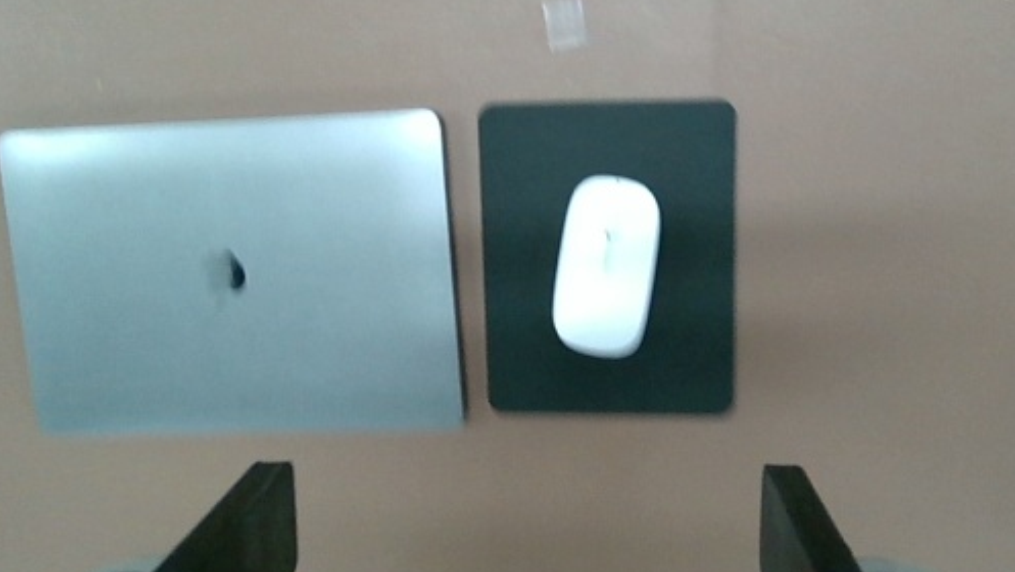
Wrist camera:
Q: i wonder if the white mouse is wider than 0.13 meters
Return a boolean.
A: false
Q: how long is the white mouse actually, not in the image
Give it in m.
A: 0.115
